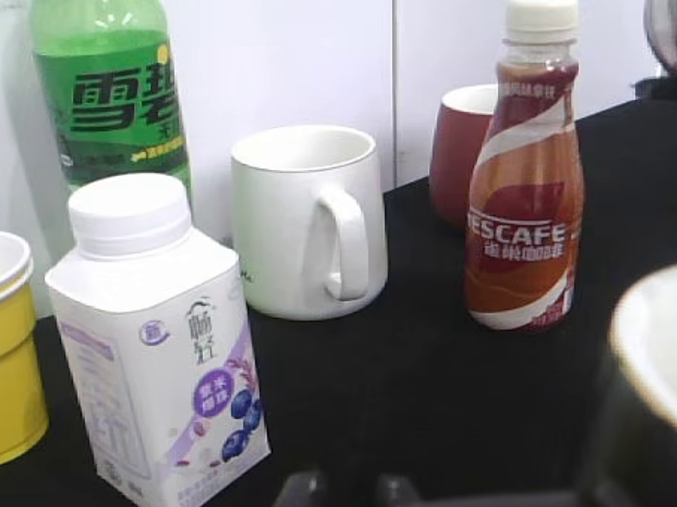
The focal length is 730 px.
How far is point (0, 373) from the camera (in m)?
0.30
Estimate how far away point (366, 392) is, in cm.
34.6
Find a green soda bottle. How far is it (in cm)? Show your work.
Pixel: (111, 88)
Opposite edges: (48, 105), (175, 86)
Size in pixels = √((175 - 48)² + (105 - 86)²) = 128 px
Real size ≈ 5.7 cm
Distance = focal length · real size / size in pixels = 730 · 5.7 / 128 = 32.5 cm
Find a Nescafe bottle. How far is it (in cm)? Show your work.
Pixel: (525, 193)
Opposite edges: (476, 161), (580, 166)
Size in pixels = √((580 - 476)² + (166 - 161)²) = 104 px
Real size ≈ 5.0 cm
Distance = focal length · real size / size in pixels = 730 · 5.0 / 104 = 35.1 cm
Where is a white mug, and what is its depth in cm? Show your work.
Pixel: (304, 216)
Opposite edges: (230, 228), (383, 217)
Size in pixels = √((383 - 230)² + (228 - 217)²) = 153 px
Real size ≈ 8.7 cm
Distance = focal length · real size / size in pixels = 730 · 8.7 / 153 = 41.5 cm
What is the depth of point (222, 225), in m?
0.49
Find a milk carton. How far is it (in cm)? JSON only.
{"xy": [161, 357], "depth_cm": 24.9}
